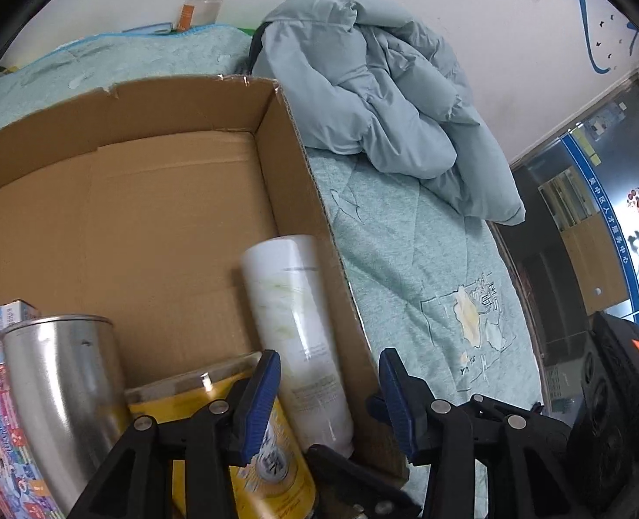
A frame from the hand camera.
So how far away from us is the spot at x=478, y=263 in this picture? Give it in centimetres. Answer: Around 39.6 centimetres.
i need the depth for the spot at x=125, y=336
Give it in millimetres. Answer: The depth is 157 millimetres.
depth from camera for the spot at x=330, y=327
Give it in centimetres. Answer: About 17.7 centimetres.
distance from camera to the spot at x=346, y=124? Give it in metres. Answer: The spot at x=346, y=124 sits about 0.282 metres away.
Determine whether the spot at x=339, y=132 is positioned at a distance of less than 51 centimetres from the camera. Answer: yes
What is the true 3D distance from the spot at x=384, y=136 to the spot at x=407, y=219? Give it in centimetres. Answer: Close to 11.6 centimetres.
